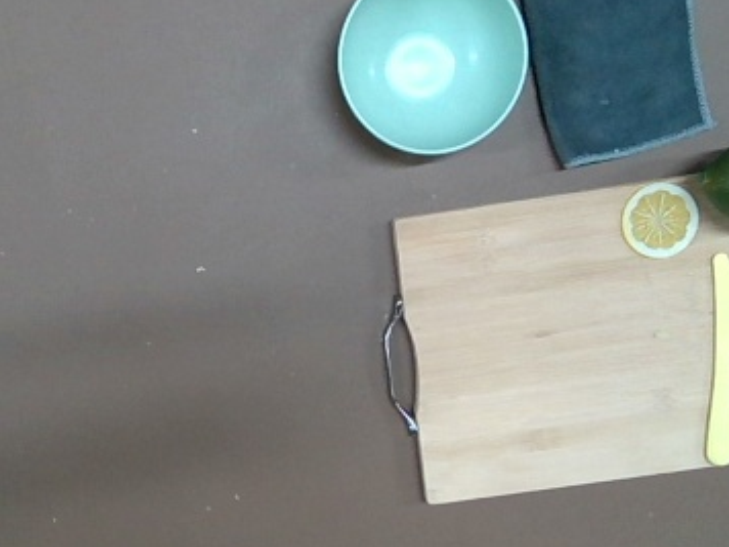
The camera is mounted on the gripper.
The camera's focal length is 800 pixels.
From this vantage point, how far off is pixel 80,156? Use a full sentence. Pixel 80,156 lies at roughly 59.8 centimeters from the camera.
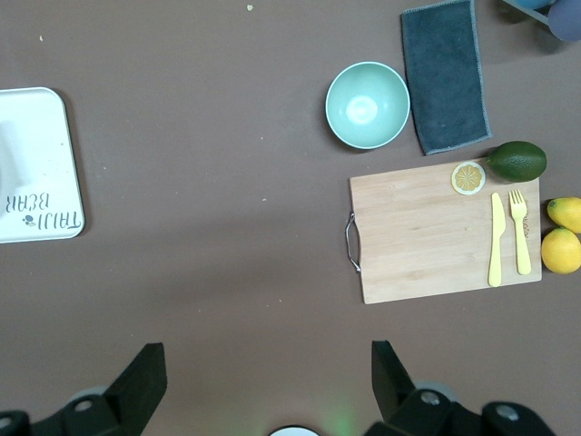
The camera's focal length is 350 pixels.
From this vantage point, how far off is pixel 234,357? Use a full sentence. Pixel 234,357 lies at roughly 69.1 centimeters from the camera.
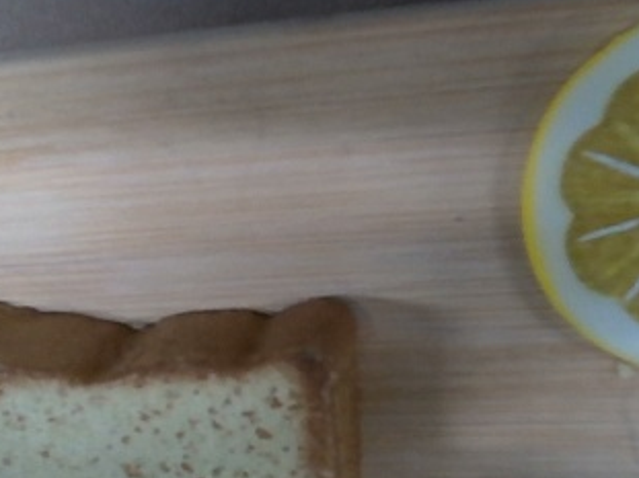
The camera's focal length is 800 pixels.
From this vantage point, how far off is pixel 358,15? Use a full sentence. Pixel 358,15 lies at roughly 12.6 centimeters from the camera.
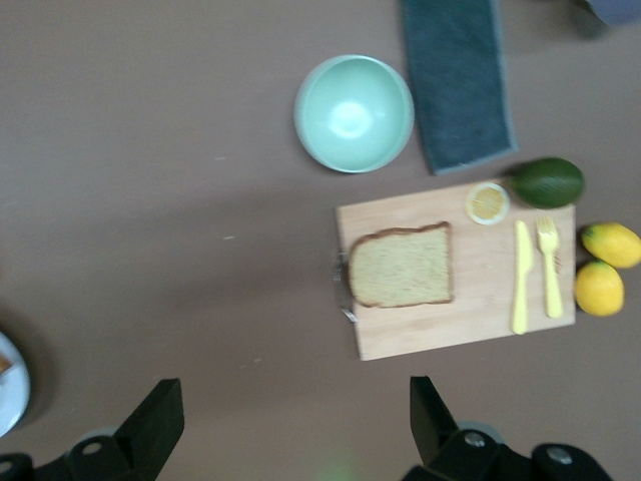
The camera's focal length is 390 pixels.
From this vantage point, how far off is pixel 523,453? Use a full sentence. Pixel 523,453 lies at roughly 65.2 centimeters from the camera.
